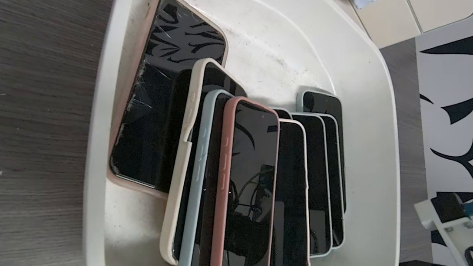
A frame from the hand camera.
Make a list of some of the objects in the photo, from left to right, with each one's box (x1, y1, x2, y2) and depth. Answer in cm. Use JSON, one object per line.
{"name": "smartphone", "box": [159, 59, 245, 266], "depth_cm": 22.9}
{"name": "smartphone", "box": [292, 113, 333, 257], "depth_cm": 31.4}
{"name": "smartphone", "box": [297, 91, 347, 212], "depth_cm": 35.6}
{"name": "smartphone", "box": [310, 113, 344, 248], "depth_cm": 35.0}

